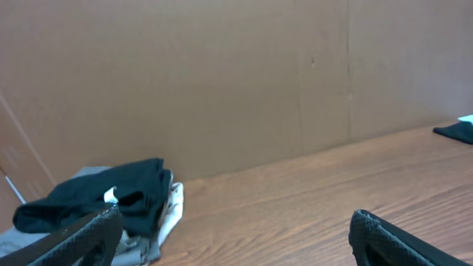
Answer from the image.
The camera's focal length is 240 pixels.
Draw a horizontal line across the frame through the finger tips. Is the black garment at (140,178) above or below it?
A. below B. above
B

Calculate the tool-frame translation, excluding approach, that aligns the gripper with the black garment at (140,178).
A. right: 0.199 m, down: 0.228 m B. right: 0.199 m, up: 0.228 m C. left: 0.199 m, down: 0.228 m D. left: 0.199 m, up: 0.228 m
C

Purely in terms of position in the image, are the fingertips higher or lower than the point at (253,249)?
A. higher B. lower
A

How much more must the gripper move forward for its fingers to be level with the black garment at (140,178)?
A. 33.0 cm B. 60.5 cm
A

